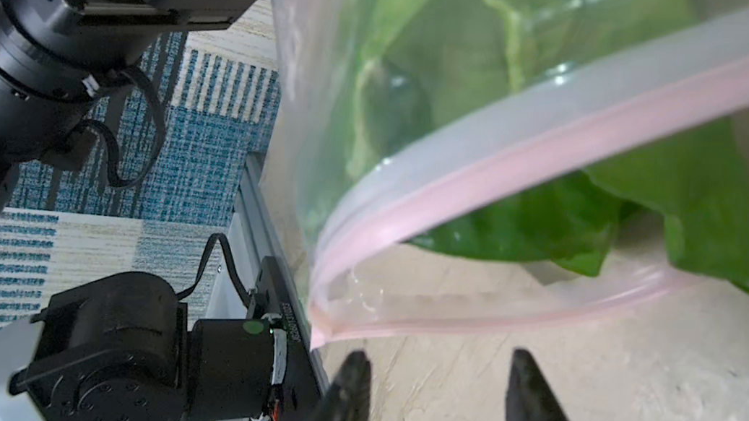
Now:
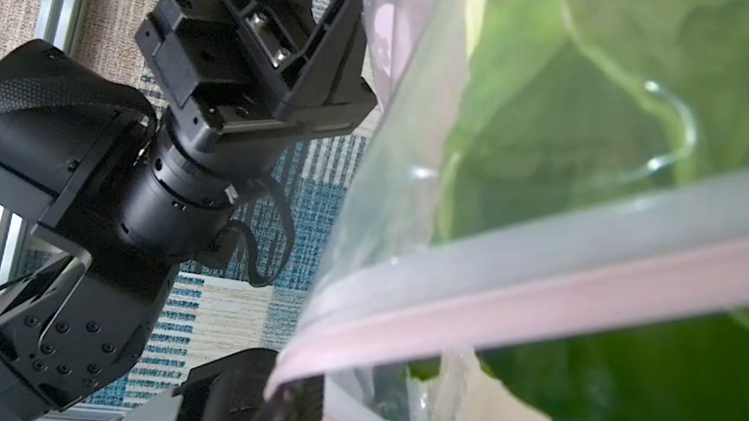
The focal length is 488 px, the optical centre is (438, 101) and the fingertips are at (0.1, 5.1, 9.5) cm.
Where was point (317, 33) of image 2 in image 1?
out of view
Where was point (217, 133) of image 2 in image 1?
[78, 13]
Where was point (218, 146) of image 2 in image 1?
[78, 29]
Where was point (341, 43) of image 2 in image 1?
out of view
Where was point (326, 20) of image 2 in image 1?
out of view
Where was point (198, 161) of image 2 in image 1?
[48, 46]
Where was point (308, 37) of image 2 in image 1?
out of view
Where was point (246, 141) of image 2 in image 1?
[110, 27]
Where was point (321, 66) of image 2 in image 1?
out of view
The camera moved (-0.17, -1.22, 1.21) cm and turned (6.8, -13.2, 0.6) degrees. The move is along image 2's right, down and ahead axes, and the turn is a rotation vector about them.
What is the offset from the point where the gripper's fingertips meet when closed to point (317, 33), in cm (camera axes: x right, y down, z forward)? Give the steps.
Match in image 1: out of view, so can't triangulate
Depth by eye: about 21.5 cm
Right of the camera: about -5.4 cm
Down from the camera: about -2.8 cm
Offset = (right, down, depth) - fingertips = (-5.4, -2.8, 21.5) - (0.1, 5.1, 9.5) = (-5.5, -7.9, 12.0) cm
Would the fingertips close on that exact spot? no
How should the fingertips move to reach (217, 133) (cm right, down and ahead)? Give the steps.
Match in image 1: (78, 13)
Lens distortion: small, but non-square pixels can throw off triangulation
Depth by eye: about 20.6 cm
Right of the camera: about -9.4 cm
Down from the camera: about 1.2 cm
Offset = (right, down, depth) - fingertips = (-9.4, 1.2, 20.6) - (0.1, 5.1, 9.5) = (-9.5, -3.9, 11.1) cm
Would the fingertips close on that exact spot? no
